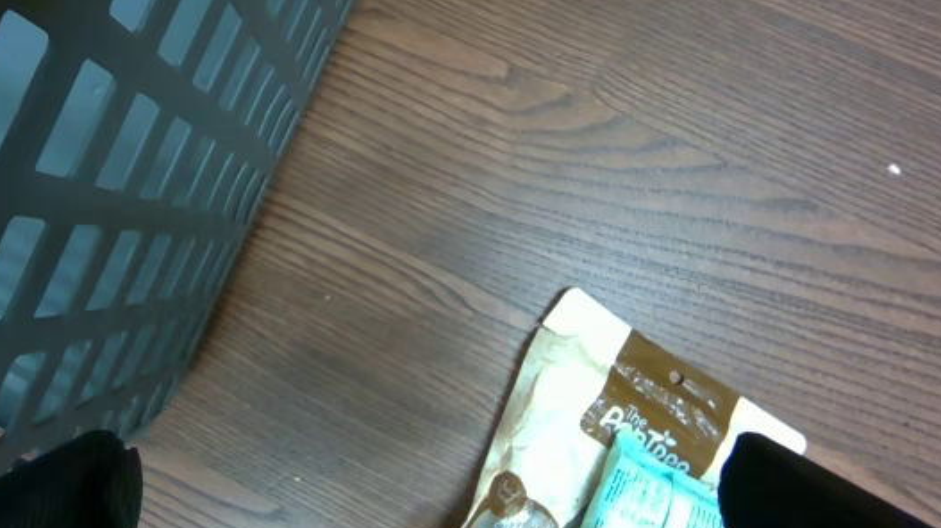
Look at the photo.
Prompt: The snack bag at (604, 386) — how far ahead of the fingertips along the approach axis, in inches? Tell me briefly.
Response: 7.1 inches ahead.

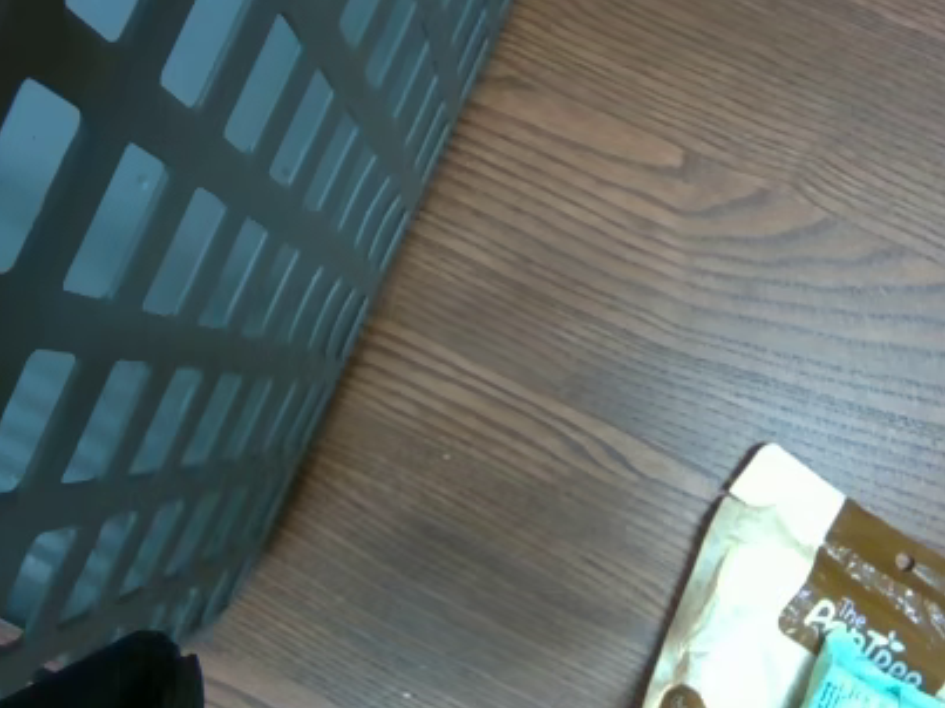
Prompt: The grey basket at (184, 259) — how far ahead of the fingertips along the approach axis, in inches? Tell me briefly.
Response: 3.5 inches ahead.

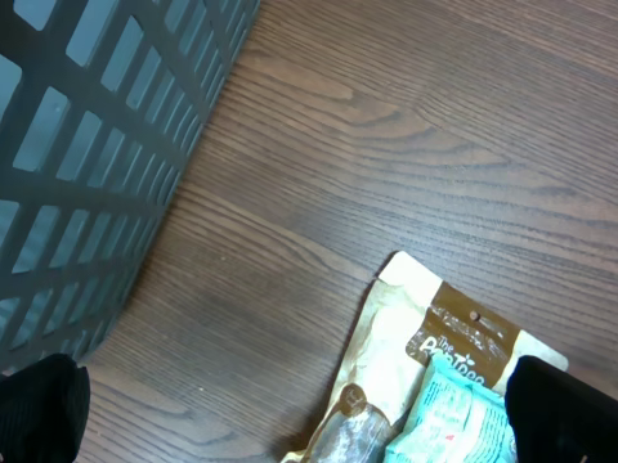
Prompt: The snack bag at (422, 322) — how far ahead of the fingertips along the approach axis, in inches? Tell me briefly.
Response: 7.1 inches ahead.

